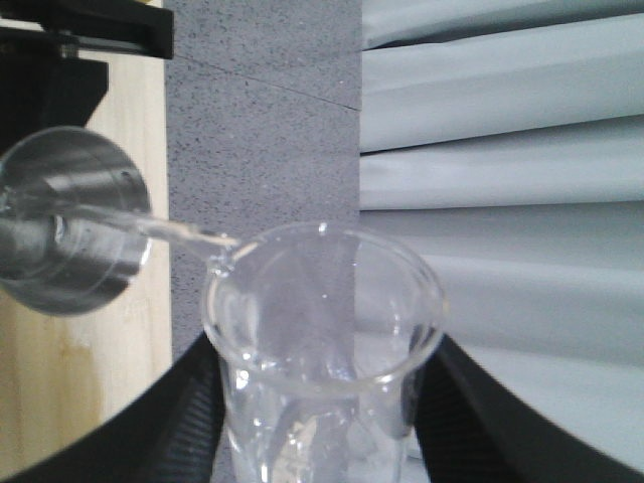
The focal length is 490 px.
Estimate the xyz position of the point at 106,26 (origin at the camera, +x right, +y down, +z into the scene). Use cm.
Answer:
(-7.5, -6.9, 16.9)

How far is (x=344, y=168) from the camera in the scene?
559 millimetres

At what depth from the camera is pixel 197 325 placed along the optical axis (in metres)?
0.368

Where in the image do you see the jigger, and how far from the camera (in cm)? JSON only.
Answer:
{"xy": [71, 231], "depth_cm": 13.0}

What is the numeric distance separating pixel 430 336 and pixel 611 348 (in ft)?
1.565

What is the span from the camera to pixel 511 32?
1.645ft

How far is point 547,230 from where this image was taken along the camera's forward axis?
1.692 ft

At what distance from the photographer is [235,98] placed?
1.303ft

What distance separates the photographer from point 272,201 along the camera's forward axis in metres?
0.444

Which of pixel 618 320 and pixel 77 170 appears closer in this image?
pixel 77 170

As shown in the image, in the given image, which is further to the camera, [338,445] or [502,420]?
[338,445]

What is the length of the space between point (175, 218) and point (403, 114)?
314 millimetres

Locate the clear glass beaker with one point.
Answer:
(322, 342)

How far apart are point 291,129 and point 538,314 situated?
1.027 feet

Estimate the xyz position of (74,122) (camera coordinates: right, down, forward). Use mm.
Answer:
(-76, -33, 152)

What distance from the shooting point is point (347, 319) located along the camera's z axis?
138 millimetres

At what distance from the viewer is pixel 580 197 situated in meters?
0.477

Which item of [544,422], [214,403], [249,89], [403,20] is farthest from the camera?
[403,20]

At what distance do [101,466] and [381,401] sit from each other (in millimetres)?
52
